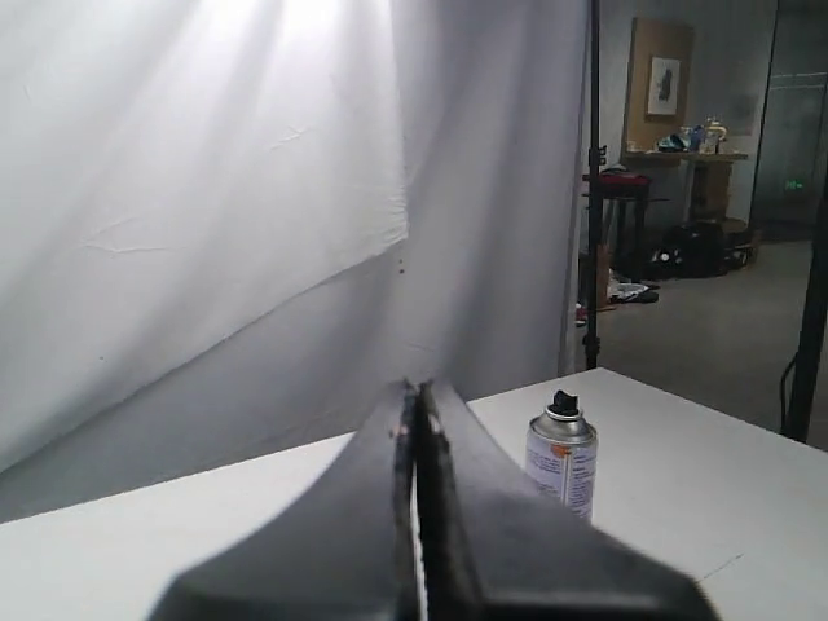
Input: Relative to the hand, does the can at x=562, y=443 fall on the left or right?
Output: right
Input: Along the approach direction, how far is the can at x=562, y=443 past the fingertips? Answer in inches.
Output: 13.9
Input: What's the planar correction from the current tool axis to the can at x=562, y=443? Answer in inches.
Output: right by 4.9 / down by 9.5
